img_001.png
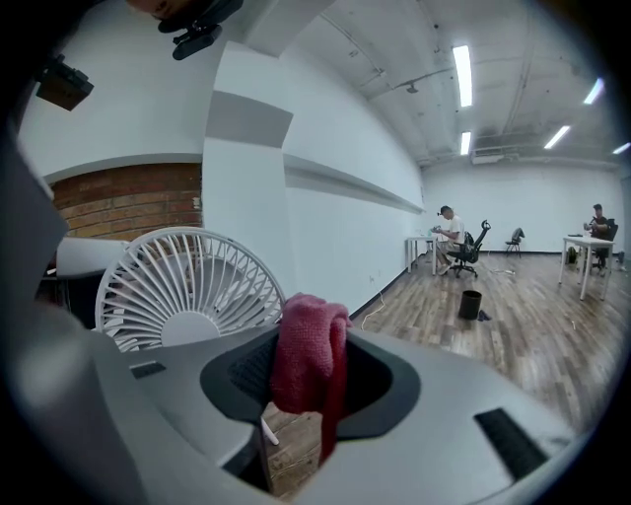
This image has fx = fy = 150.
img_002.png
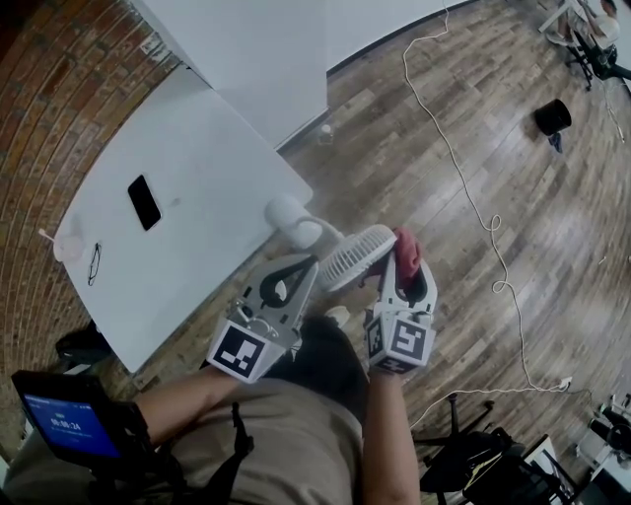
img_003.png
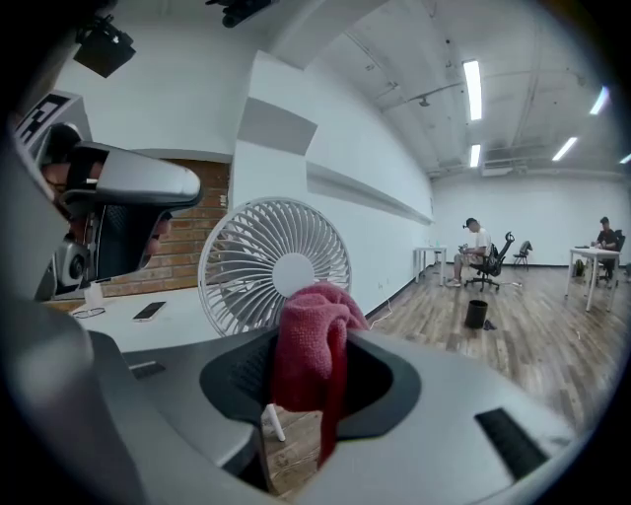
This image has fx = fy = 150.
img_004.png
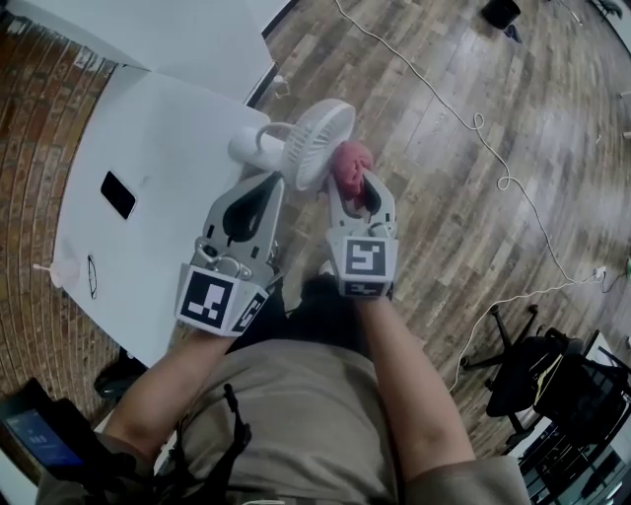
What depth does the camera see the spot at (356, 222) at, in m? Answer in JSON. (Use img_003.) {"value_m": 1.45}
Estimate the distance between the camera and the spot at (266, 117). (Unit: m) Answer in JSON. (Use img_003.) {"value_m": 0.54}
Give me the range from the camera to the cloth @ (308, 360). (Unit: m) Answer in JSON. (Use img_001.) {"value_m": 0.07}
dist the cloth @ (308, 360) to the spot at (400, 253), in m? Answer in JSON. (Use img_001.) {"value_m": 2.91}
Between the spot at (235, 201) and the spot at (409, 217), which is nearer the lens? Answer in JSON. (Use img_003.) {"value": "spot at (235, 201)"}
